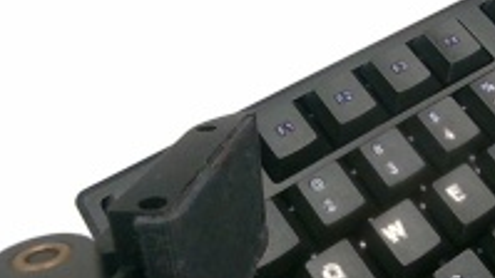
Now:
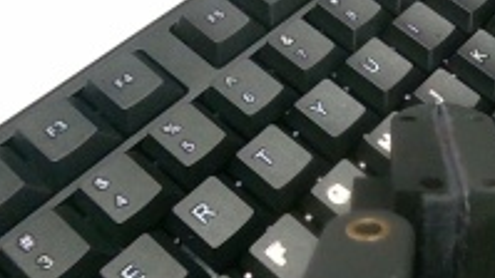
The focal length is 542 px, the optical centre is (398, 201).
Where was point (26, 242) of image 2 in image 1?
[377, 148]
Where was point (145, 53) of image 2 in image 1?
[462, 22]
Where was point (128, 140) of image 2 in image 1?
[448, 88]
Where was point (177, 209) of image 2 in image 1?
[491, 151]
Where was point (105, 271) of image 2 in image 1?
[436, 185]
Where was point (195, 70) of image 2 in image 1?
out of view
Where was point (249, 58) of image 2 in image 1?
out of view
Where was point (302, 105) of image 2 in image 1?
out of view
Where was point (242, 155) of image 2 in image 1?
out of view
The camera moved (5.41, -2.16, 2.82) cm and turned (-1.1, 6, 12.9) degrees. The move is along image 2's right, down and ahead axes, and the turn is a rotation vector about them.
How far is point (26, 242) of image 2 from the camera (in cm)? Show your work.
In image 1: (377, 148)
Lens distortion: small
Without the rotation = (377, 148) rotated by (1.1, -6, -12.9) degrees = (307, 149)
Disparity in x = 307 - 26 = 281 px
Pixels from centre = 307 - 398 = -91 px
Depth = (focal length * move right - pixels from centre * move ahead) / disparity = (542 * 5.41 - (-91) * 2.82) / 281 = (2932.22 - (-256.62)) / 281 = 3188.84 / 281 = 11.3 cm
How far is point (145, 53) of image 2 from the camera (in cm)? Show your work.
In image 1: (462, 22)
Lens distortion: small
Without the rotation = (462, 22) rotated by (1.1, -6, -12.9) degrees = (363, 8)
Disparity in x = 363 - 145 = 218 px
Pixels from centre = 363 - 398 = -35 px
Depth = (focal length * move right - pixels from centre * move ahead) / disparity = (542 * 5.41 - (-35) * 2.82) / 218 = (2932.22 - (-98.7)) / 218 = 3030.92 / 218 = 13.9 cm
